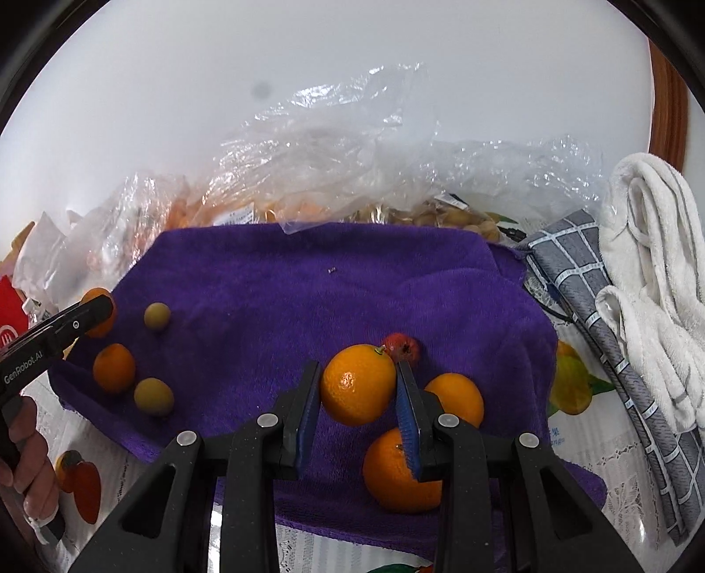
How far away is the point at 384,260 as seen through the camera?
22.2 centimetres

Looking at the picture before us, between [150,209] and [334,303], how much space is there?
273 mm

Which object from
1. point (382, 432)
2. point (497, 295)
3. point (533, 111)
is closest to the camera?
point (382, 432)

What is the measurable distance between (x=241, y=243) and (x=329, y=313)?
12.0 centimetres

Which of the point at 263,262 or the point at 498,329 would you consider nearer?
the point at 498,329

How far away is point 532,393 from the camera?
0.349 ft

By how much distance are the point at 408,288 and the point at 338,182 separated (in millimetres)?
116

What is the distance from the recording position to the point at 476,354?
0.141 metres

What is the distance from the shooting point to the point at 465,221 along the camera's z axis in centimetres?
23.9

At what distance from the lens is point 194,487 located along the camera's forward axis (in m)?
0.047

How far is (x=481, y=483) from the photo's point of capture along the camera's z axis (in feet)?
0.160

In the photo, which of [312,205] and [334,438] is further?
[312,205]

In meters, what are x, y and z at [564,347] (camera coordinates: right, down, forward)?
(0.159, 0.037, 0.162)

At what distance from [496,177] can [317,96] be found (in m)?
0.185

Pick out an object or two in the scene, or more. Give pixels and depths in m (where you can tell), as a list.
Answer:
- smoother orange (357, 385): 0.100 m
- grey checked cloth (577, 265): 0.172 m
- small red fruit (401, 347): 0.147 m
- white towel (652, 265)

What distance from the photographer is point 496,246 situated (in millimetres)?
211

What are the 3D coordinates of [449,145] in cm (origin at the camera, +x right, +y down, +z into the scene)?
(7.7, -12.9, 19.1)

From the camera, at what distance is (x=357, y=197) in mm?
225
